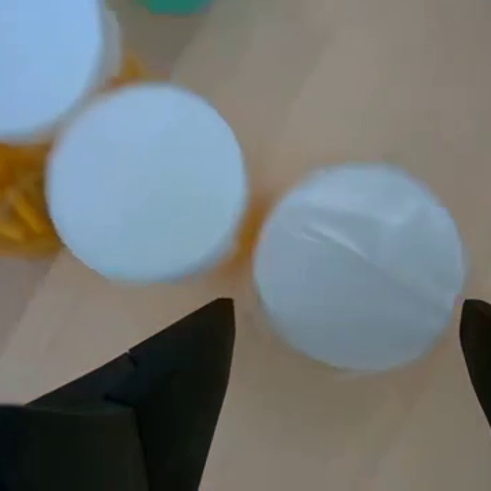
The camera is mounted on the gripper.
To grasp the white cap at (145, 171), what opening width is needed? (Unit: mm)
44
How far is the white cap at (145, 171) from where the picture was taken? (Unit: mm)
98
